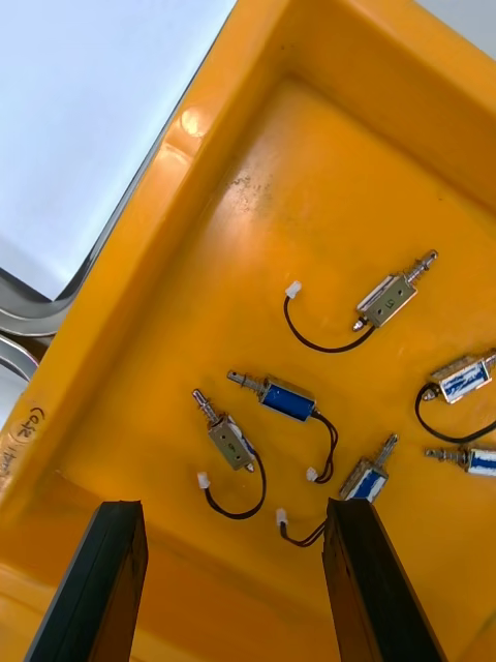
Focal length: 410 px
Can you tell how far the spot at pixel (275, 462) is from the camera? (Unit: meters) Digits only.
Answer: 0.250
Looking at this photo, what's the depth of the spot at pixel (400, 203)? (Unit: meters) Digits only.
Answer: 0.226
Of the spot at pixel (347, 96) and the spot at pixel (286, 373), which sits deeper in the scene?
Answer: spot at pixel (286, 373)
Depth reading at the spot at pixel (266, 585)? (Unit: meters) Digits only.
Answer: 0.264
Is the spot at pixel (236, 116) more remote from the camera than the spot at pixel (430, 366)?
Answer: No.
